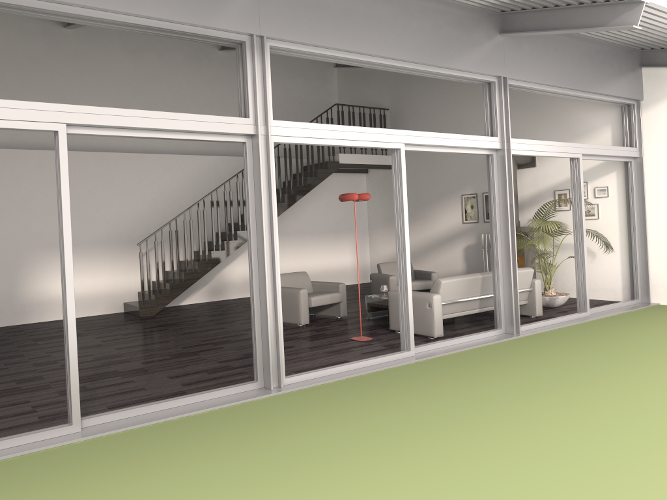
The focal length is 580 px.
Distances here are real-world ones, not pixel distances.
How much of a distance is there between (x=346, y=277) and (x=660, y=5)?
9222 millimetres

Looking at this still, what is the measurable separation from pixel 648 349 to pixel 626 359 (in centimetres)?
50

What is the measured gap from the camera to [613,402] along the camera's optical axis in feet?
13.9

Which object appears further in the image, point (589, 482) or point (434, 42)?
point (434, 42)

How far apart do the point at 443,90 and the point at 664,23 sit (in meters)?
5.73

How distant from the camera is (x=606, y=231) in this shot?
9.24 meters

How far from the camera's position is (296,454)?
355 centimetres

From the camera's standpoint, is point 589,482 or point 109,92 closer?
point 589,482

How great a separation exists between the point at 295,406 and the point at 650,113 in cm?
719

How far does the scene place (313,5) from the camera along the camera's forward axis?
5.29 m

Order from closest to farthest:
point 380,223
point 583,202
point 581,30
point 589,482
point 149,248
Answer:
point 589,482 → point 581,30 → point 583,202 → point 149,248 → point 380,223

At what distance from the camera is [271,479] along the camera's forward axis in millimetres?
3211

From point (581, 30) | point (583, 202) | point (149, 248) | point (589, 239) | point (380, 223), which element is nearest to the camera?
point (581, 30)

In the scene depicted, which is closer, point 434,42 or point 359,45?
point 359,45

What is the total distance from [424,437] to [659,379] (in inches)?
92.7

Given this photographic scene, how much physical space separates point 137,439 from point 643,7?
19.0 ft

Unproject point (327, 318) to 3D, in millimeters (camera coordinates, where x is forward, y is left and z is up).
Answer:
(8835, 95, -1394)

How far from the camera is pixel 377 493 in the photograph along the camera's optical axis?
298cm

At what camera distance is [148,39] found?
12271 mm

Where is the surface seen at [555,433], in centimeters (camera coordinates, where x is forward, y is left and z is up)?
(369, -142, -131)

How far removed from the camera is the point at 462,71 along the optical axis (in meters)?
6.49

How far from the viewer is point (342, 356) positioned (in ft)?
20.3

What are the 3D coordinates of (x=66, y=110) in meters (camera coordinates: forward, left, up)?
(4.11, 1.90, 0.84)
